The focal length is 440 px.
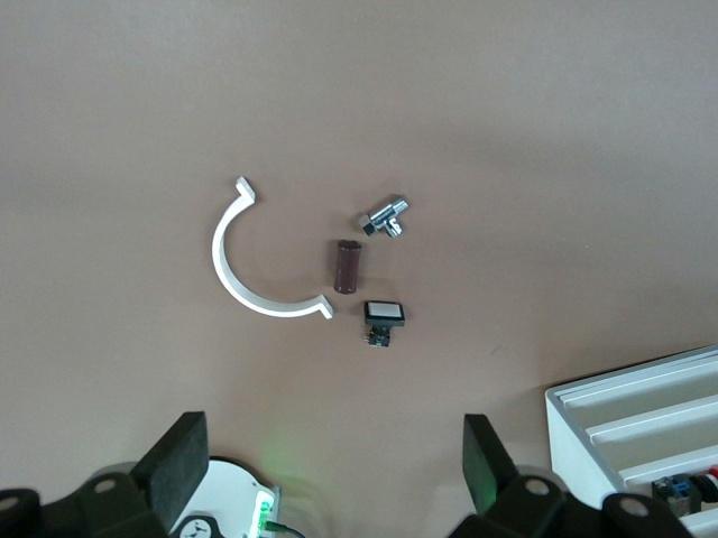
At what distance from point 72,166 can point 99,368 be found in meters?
0.277

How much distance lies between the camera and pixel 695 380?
622 mm

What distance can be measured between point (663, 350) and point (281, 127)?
0.627 m

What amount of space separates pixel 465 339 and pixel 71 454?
61.5 cm

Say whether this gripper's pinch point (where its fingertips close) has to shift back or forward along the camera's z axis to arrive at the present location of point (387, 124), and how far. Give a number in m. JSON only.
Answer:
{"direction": "forward", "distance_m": 0.315}

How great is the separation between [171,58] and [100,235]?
222 mm

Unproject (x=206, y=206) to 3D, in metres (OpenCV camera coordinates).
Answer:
(-0.181, -0.078, 0.506)

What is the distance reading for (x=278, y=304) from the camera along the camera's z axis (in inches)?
22.09

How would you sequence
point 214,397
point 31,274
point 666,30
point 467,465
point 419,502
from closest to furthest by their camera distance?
point 467,465, point 666,30, point 31,274, point 214,397, point 419,502

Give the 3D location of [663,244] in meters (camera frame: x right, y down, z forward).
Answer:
(0.395, -0.038, 0.566)

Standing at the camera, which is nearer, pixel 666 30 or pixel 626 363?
pixel 666 30

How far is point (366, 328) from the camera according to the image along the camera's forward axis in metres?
0.591

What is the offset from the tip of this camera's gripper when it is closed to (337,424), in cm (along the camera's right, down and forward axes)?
(-2.8, 16.7, 49.7)

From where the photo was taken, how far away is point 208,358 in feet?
1.951

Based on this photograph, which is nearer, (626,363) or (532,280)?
(532,280)

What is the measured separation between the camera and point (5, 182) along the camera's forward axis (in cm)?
47.9

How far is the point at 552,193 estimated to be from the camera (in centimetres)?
52.6

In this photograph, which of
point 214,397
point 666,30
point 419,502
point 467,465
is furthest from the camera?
point 419,502

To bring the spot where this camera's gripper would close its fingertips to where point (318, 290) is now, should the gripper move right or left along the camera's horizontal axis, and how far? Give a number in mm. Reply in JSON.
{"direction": "left", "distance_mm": 47}

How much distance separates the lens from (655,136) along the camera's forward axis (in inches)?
19.84

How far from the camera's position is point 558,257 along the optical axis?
0.564 meters

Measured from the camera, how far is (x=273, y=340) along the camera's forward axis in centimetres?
58.9

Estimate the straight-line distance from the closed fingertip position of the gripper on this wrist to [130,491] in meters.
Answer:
0.075

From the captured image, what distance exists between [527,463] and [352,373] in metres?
0.356

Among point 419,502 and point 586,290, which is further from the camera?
point 419,502

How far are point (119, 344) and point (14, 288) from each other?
138 millimetres

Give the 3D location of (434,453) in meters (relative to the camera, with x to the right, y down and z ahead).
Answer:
(0.117, 0.291, 0.701)
